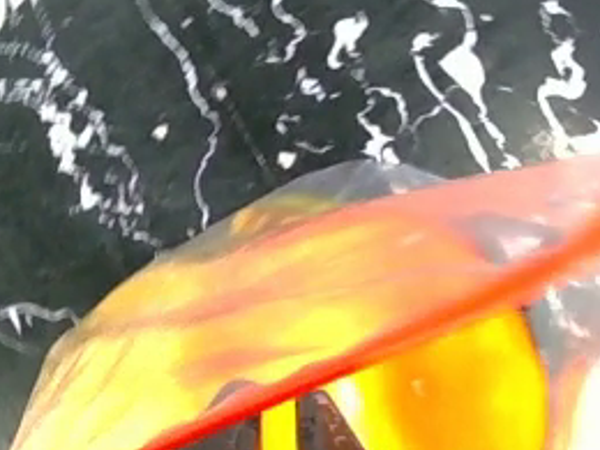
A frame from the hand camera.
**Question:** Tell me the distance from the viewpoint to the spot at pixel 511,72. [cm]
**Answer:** 36.5 centimetres

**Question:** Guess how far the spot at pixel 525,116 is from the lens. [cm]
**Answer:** 36.4 centimetres

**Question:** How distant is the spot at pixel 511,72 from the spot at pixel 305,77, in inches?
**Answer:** 3.3 inches

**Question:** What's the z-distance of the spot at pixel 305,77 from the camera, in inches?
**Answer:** 13.9 inches

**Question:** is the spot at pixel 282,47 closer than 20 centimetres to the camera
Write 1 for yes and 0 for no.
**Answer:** 0

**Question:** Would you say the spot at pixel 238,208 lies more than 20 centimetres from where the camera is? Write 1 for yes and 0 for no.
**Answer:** 1

